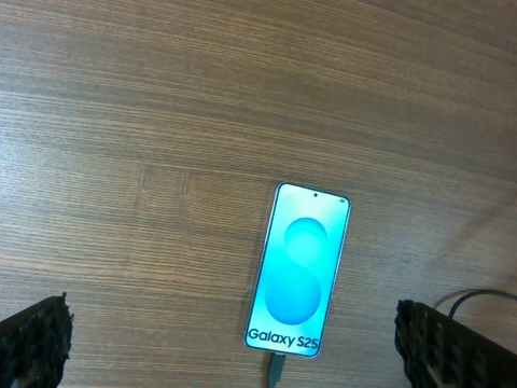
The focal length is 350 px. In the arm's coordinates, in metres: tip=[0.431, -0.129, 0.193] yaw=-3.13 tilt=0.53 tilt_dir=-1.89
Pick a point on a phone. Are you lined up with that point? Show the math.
Phone: pixel (307, 226)
Going straight down, the gripper lands at: (192, 244)
Error right in the image ≈ 0.100 m
Error up in the image ≈ 0.016 m
Image right, in the arm's axes = (cos(yaw), sin(yaw)) = (cos(-3.13), sin(-3.13)) = (-1.000, -0.012)
Image up, in the arm's axes = (-sin(yaw), cos(yaw)) = (0.012, -1.000)
Move = error right × image right + error up × image up = 0.100 × (-1.000, -0.012) + 0.016 × (0.012, -1.000) = (-0.100, -0.017) m
Goal = tip + move = (0.431, -0.129) + (-0.100, -0.017) = (0.331, -0.146) m
Distance to move = √((-0.100)² + (-0.017)²) = 0.101 m
Lined up (within 0.02 m)? 0.101 ≥ 0.02, so no
